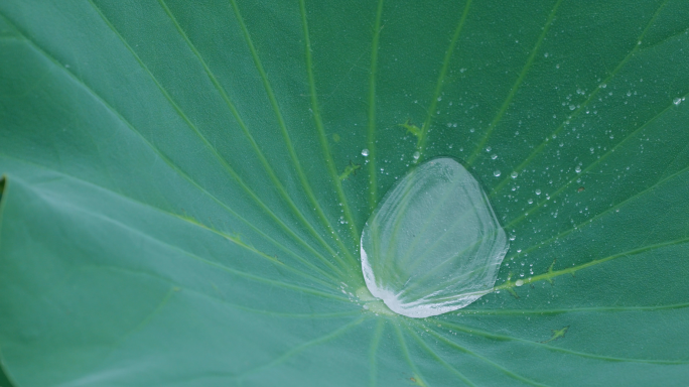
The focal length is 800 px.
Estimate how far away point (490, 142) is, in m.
0.288
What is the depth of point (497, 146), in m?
0.288
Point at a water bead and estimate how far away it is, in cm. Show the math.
Position in the image: (433, 241)
Endpoints: (403, 313), (461, 166)
Span in pixels = sqrt((461 - 403)^2 + (313 - 166)^2) = 158 px
Real span ≈ 5.7 cm
Distance from the camera = focal length * real span / span in pixels = 800 * 5.7 / 158 = 28.9 cm
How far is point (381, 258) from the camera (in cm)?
28.2
